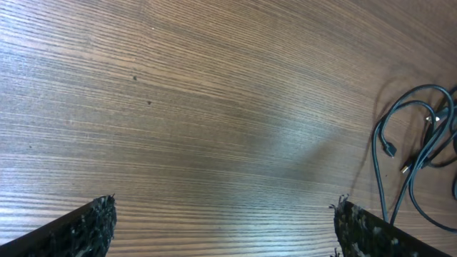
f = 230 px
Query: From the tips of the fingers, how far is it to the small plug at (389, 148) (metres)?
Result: 0.364 metres
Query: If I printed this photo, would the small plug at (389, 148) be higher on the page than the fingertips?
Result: yes
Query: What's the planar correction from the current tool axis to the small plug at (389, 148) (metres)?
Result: 0.251 metres right, then 0.113 metres down
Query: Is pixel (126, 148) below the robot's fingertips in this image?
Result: no
